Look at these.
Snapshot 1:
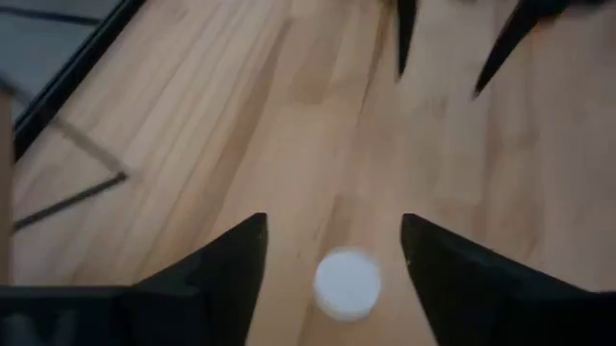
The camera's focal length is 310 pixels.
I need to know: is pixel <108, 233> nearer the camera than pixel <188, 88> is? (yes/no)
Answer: yes
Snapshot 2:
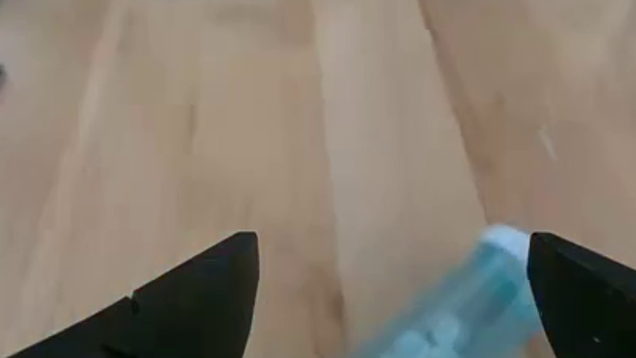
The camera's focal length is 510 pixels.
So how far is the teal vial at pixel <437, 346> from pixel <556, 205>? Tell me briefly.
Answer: Close to 2.3 inches.
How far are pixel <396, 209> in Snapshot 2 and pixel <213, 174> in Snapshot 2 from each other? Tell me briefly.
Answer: About 2.4 inches.
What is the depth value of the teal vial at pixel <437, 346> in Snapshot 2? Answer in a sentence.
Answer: The teal vial at pixel <437, 346> in Snapshot 2 sits about 5.0 inches away.
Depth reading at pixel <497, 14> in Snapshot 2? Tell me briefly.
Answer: 8.1 inches, roughly.
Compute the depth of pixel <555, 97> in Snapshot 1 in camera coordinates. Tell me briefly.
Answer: Roughly 13.6 inches.
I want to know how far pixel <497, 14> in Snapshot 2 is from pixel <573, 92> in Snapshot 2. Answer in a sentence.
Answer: I'd say 2.0 inches.
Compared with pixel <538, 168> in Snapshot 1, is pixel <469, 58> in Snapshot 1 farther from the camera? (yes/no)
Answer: yes
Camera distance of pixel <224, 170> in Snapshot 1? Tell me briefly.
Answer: 13.4 inches from the camera.
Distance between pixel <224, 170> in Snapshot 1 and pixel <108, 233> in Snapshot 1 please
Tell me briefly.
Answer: 5.3 inches
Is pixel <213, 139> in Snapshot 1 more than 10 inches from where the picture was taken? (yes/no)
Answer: yes
